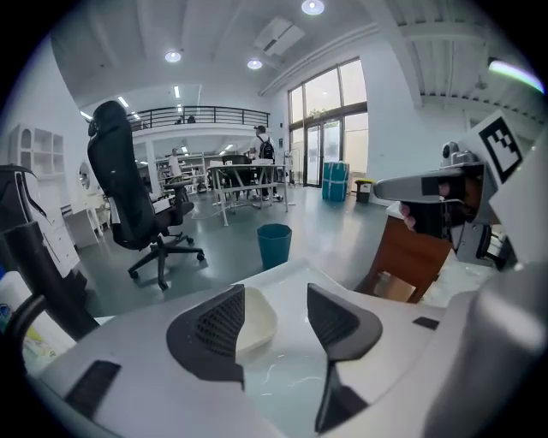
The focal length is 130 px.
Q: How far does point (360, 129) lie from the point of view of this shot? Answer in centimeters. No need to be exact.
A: It's about 278 cm away.
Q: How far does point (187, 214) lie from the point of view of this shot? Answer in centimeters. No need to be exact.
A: It's about 212 cm away.
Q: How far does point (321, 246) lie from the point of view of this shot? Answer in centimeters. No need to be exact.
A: It's about 113 cm away.
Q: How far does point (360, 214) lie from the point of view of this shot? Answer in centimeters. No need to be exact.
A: It's about 193 cm away.
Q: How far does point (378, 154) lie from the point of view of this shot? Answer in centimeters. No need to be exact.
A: It's about 234 cm away.
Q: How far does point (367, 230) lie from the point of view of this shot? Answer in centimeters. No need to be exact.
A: It's about 140 cm away.
